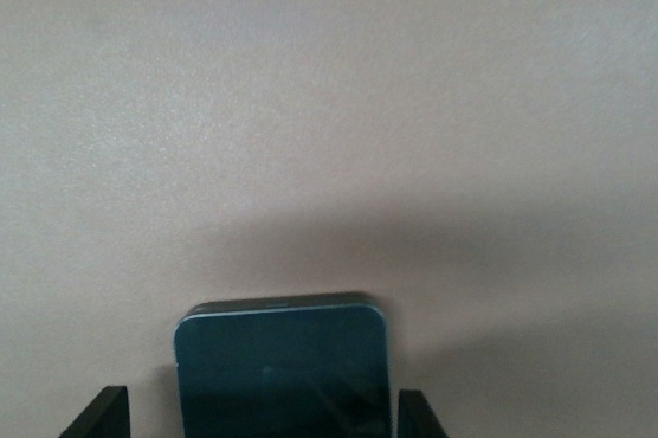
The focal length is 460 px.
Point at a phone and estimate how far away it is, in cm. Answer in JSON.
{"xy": [285, 374], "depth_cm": 15.5}
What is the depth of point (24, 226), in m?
0.17
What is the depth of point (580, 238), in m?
0.16
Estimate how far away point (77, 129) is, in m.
0.17
